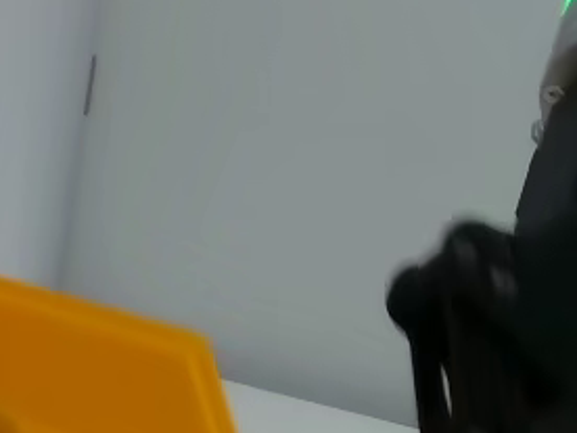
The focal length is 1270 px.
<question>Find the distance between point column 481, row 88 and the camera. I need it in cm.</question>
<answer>84.9</answer>
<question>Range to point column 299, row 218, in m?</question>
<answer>0.892</answer>
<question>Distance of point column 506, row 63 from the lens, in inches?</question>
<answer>33.2</answer>
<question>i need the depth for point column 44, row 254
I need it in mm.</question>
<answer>915</answer>
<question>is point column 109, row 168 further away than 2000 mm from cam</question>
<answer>No</answer>
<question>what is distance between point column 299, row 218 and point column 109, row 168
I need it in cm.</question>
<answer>14.9</answer>
